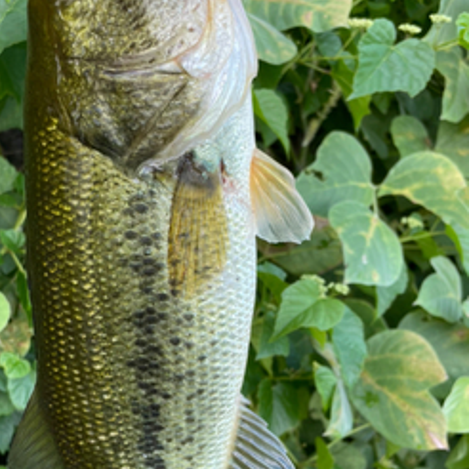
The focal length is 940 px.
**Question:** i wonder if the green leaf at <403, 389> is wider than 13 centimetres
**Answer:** No.

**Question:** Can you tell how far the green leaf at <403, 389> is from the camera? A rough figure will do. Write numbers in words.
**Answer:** Forty-one centimetres.

